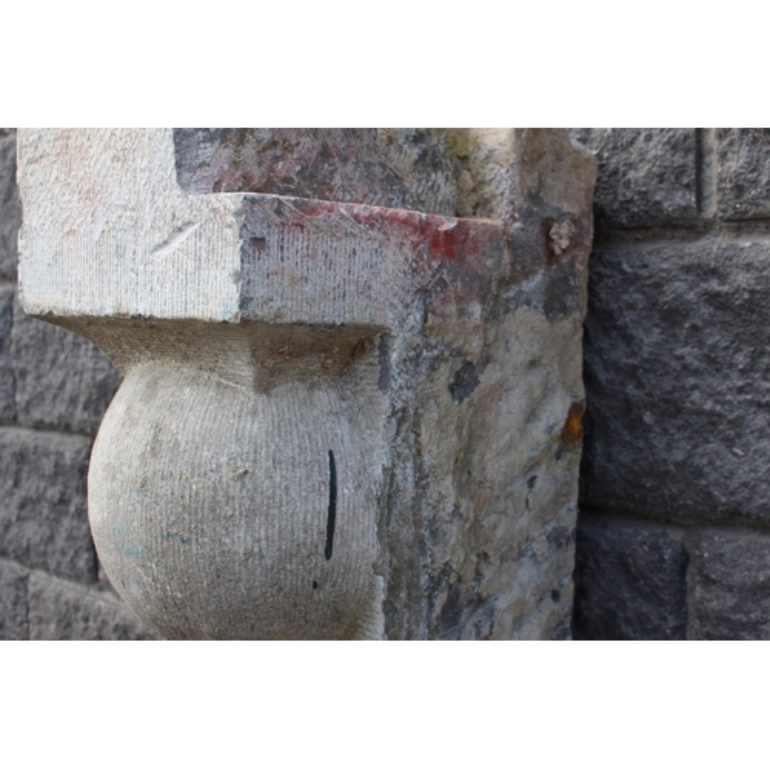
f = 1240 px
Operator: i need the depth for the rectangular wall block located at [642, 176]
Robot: approximately 1.52 m
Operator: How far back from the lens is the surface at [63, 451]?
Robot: approximately 1.92 m
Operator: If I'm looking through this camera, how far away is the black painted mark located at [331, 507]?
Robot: approximately 1.30 m
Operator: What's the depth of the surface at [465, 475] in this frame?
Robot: approximately 1.41 m
